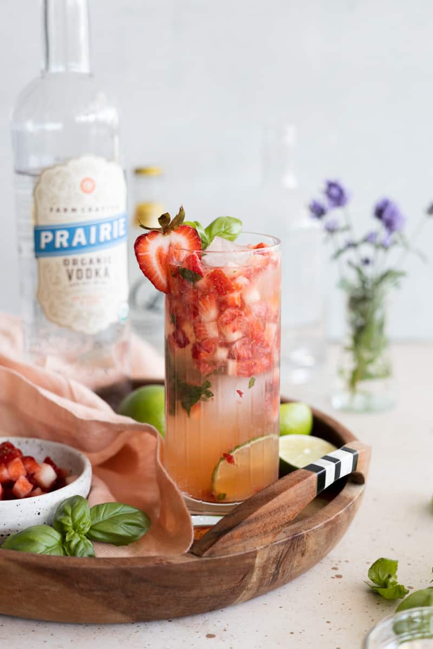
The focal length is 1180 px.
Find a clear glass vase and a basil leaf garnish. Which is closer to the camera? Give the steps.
Clear glass vase: at (365, 356), depth ≈ 91.4 cm
Basil leaf garnish: at (117, 523), depth ≈ 61.4 cm
Compare the depths: 61.4 < 91.4
Answer: basil leaf garnish
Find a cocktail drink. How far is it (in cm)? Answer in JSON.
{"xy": [217, 356], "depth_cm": 62.6}
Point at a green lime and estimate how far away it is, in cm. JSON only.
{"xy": [244, 470], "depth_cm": 64.5}
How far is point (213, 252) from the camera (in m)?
0.62
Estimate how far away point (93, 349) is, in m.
0.81
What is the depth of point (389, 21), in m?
1.07
